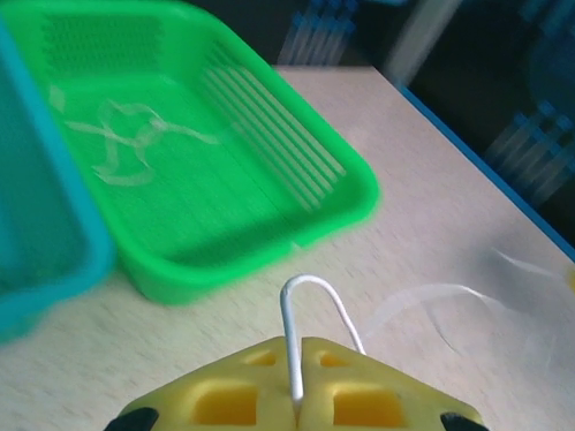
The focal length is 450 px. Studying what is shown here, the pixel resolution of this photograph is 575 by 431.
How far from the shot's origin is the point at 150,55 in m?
0.558

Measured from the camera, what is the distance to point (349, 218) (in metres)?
0.390

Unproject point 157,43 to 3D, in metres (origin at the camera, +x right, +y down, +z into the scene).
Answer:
(-0.163, -0.216, 0.553)

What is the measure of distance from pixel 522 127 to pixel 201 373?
0.799m

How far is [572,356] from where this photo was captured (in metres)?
0.523

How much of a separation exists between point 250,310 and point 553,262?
48.3 centimetres

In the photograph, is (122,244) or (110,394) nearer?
(122,244)

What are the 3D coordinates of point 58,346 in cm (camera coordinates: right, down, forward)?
(-16.6, 9.5, 32.9)

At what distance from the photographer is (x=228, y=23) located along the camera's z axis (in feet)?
2.050

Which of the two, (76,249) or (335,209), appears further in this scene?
(335,209)

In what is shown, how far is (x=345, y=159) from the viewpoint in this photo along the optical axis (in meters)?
0.459

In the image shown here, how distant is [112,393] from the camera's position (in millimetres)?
321

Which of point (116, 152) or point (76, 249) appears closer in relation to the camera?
point (76, 249)

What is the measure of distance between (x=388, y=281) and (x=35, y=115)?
371 millimetres

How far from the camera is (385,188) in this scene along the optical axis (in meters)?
0.614

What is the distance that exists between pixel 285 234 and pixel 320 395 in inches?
16.18

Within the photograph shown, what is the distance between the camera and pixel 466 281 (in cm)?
54.4

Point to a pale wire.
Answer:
[289,325]
